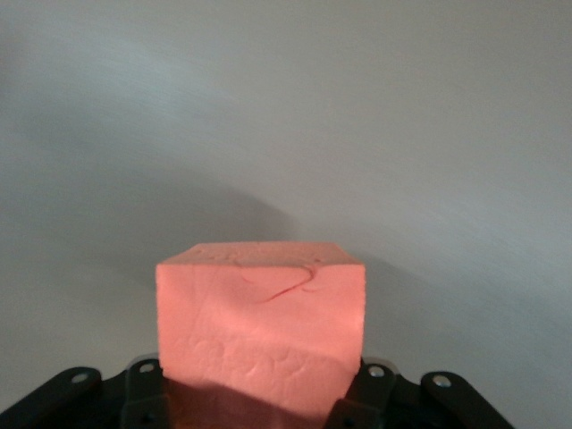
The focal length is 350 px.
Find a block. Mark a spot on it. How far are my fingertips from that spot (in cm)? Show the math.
Where the fingertips would meet: at (267, 349), depth ≈ 16.4 cm
Block: at (261, 321), depth ≈ 10.4 cm
Ahead = object depth − fingertip depth = 10.4 − 16.4 = -6.0 cm
Right of the fingertips ≈ 0.2 cm
Down from the fingertips ≈ -3.1 cm
Distance = √(ahead² + right² + down²) = √((-6.0)² + 0.2² + (-3.1)²) = 6.8 cm
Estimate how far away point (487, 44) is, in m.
0.191
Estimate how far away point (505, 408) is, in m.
0.210
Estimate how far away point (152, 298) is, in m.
0.218
